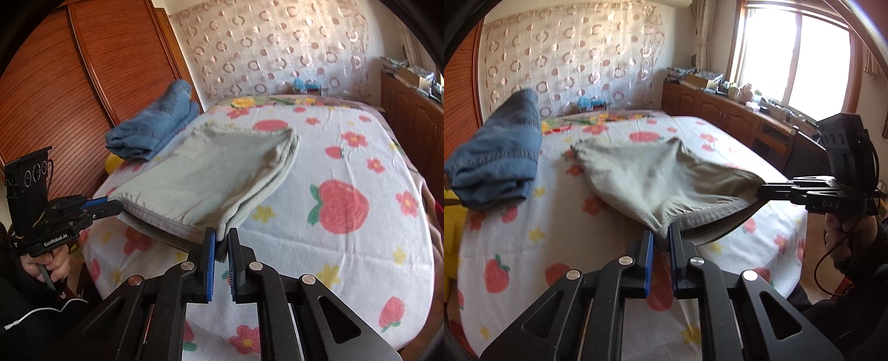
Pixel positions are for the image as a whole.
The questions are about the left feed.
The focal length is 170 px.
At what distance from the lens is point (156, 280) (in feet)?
0.244

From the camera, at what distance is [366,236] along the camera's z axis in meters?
0.142

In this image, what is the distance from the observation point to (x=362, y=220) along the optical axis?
0.510ft

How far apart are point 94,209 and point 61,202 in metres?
0.046

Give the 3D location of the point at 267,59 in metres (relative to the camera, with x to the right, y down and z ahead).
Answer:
(0.564, -1.540, 1.496)

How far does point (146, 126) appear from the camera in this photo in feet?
1.329

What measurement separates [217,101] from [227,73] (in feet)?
1.465

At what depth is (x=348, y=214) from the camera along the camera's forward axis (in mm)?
169

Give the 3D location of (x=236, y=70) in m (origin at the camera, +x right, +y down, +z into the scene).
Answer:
(0.240, -1.522, 1.756)

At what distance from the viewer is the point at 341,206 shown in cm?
17.8

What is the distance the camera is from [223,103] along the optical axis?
136.6cm

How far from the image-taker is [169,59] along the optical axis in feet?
3.382

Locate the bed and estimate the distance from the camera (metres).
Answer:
[347, 250], 0.143 metres

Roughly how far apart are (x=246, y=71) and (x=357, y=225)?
85.74 inches

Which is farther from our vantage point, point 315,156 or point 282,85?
point 282,85

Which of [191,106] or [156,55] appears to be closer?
[191,106]

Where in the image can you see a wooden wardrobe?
(70, 84)

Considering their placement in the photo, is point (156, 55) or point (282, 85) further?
point (282, 85)

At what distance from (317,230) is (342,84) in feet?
6.902
